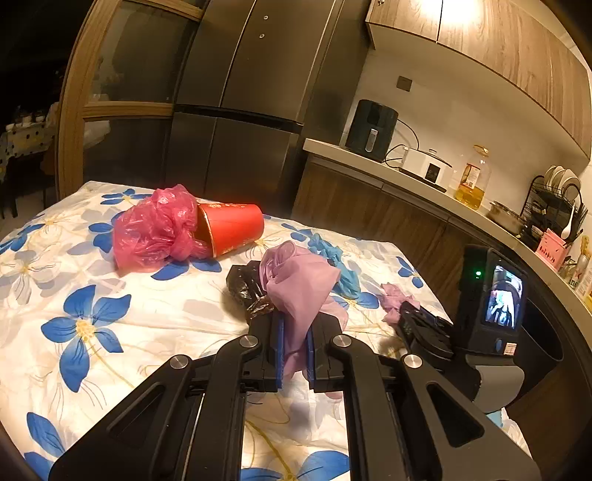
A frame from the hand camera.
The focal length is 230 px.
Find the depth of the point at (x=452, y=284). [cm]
79.4

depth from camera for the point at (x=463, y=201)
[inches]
37.3

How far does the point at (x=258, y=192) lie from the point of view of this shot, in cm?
87.3

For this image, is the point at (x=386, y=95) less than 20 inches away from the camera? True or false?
False

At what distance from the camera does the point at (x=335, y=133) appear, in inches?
44.9

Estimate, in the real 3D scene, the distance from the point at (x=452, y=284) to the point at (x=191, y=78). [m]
1.523

